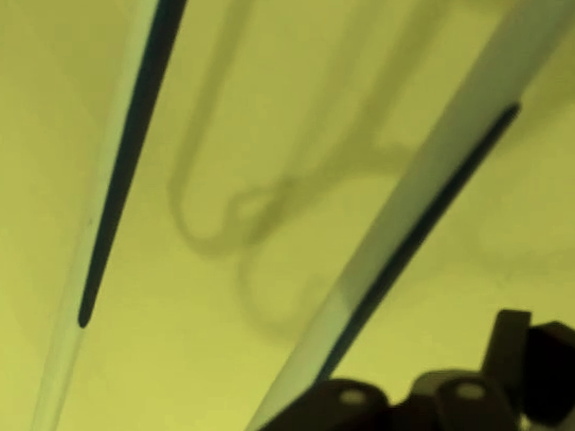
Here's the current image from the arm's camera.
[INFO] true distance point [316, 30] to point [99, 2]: 16.3 centimeters
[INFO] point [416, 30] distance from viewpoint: 27.5 centimeters
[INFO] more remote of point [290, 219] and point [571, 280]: point [290, 219]
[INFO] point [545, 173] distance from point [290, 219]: 13.4 centimeters
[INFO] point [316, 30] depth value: 31.3 centimeters
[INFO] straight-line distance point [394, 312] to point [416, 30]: 11.6 centimeters
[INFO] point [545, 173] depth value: 25.2 centimeters
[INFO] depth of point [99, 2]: 42.9 centimeters
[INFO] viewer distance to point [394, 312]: 32.1 centimeters
